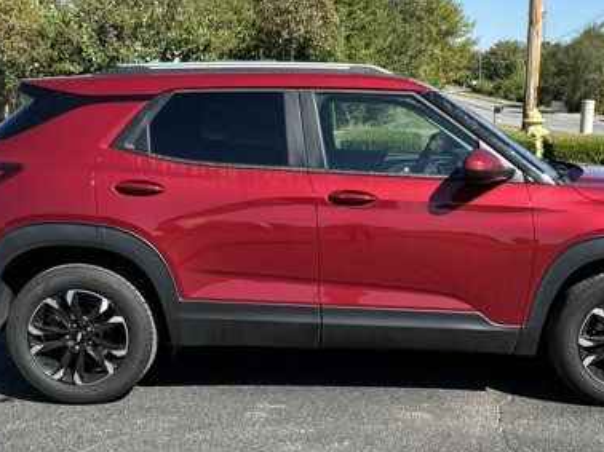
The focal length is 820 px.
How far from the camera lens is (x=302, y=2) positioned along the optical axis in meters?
17.0

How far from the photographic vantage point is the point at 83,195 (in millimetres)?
4401

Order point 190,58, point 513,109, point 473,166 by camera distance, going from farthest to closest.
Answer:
point 513,109
point 190,58
point 473,166

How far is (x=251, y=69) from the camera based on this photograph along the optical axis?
4.56 m

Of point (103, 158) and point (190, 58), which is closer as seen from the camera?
point (103, 158)

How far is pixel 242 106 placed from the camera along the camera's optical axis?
4454mm

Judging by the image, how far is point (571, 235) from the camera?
162 inches

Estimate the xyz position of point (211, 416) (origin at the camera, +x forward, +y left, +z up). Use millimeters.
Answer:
(4385, 480, -1016)

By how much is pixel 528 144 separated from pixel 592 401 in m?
6.19

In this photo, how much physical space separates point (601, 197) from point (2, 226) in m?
3.16

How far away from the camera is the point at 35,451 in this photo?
13.1 ft

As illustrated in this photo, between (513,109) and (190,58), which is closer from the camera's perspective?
(190,58)

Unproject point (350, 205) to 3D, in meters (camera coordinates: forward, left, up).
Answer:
(4.21, -0.25, 0.11)

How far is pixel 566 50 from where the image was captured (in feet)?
229

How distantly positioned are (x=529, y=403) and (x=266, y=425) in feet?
4.81

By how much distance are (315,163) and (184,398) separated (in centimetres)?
154

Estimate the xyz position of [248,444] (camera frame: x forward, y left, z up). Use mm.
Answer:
(3998, 260, -1071)

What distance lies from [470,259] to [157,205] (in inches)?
65.3

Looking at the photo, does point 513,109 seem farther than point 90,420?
Yes

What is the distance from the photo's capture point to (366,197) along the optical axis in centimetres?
420

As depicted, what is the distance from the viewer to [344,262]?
14.0ft

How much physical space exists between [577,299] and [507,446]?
34.4 inches

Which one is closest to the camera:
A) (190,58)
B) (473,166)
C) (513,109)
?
(473,166)
